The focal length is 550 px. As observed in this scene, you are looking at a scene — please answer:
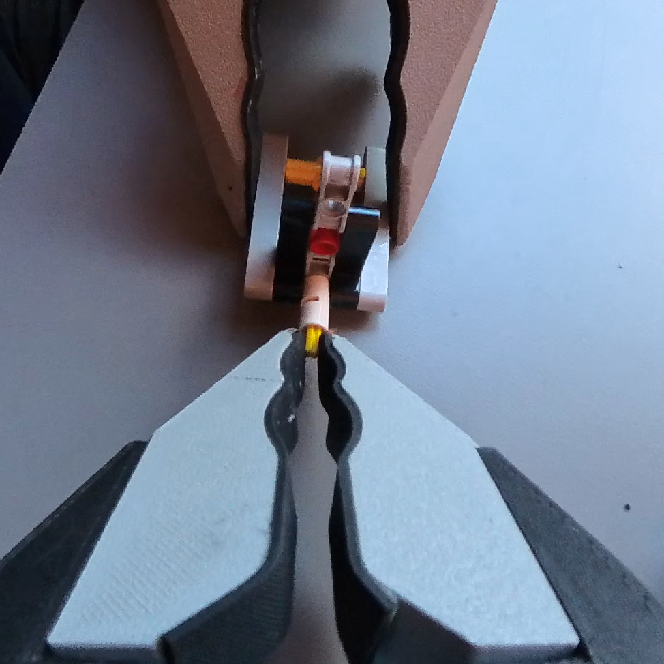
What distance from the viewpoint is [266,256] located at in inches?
6.26

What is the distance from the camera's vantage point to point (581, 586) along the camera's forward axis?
6.9 cm

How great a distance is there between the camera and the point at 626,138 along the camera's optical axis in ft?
0.622

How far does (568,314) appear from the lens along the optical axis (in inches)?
6.53

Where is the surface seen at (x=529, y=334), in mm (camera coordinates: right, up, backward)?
(58, -2, -164)

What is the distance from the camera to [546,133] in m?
0.190

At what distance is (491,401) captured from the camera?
0.156 meters

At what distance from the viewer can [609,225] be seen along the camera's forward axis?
17.7 cm

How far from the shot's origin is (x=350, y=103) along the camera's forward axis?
0.194 m

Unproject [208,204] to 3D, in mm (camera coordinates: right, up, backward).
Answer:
(-39, 39, -179)

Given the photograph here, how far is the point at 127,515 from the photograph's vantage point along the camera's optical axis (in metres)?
0.077
